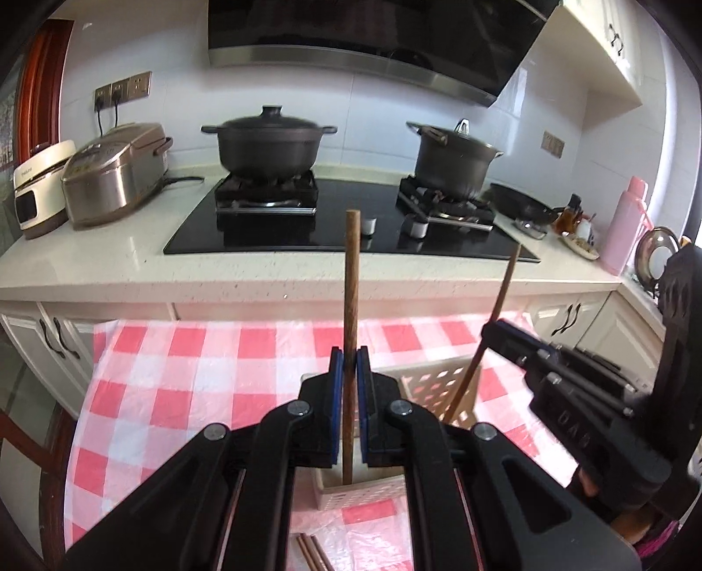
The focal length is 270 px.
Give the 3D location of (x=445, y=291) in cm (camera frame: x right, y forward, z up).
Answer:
(15.7, 42.5, -0.4)

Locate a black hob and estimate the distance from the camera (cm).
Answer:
(333, 233), 47.8 cm

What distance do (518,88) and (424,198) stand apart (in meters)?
0.801

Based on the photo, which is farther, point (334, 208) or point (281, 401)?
point (334, 208)

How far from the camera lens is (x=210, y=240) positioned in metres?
0.400

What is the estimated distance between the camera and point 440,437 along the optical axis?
63 mm

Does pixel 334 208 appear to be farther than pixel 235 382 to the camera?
Yes

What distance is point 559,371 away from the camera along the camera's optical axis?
0.096 metres

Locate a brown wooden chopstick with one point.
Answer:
[352, 281]

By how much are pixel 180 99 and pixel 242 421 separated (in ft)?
2.961

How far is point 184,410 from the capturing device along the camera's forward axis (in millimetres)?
266

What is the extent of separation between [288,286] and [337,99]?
681 mm

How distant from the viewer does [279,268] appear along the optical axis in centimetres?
37.2

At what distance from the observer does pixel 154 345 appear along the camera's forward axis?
0.331m

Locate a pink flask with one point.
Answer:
[625,224]

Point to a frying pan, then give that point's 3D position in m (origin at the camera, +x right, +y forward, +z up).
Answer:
[522,204], at (0.609, 0.782, 0.297)

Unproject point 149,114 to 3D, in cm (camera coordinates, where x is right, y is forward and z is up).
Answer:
(-65.5, 55.8, 57.0)

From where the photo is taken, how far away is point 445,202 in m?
0.594

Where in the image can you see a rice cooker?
[114,174]

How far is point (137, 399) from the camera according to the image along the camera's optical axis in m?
0.254

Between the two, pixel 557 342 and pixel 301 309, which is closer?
pixel 301 309

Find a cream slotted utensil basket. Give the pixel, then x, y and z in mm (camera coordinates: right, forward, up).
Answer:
[443, 378], at (80, 213, -76)

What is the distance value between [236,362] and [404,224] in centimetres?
38.7
